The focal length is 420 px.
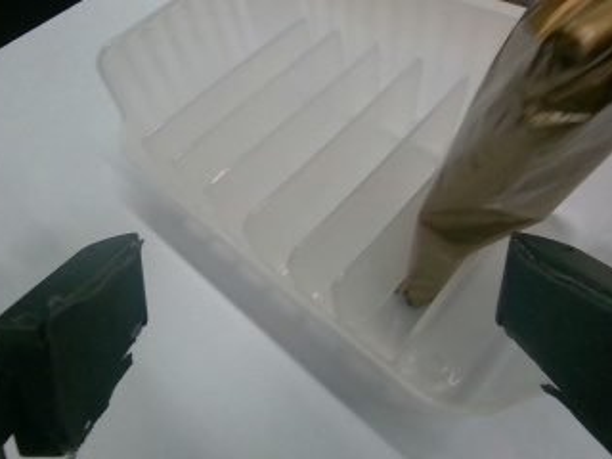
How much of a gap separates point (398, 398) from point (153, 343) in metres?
0.125

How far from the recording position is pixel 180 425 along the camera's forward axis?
19.1 cm

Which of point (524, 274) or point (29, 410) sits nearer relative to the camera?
point (29, 410)

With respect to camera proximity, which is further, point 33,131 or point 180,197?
point 33,131

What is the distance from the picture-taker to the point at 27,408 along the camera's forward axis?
60 millimetres

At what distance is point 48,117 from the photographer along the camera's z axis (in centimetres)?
32.3

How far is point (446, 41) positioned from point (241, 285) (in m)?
0.162

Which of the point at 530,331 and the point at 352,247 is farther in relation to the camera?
the point at 352,247

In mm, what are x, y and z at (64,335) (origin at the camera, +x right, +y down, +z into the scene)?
(-37, 16, 62)

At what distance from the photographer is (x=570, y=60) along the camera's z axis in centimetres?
7.5

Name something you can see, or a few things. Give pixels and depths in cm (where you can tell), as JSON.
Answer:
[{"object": "rack", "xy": [284, 182]}, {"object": "packet", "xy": [534, 125], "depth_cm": 8.8}]

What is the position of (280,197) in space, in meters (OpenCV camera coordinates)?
(-0.011, -0.014, 0.179)

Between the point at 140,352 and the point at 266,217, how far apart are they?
0.340 ft

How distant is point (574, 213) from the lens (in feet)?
0.741

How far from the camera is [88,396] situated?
0.069 metres

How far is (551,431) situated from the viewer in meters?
0.173

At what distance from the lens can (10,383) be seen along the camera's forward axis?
58 mm
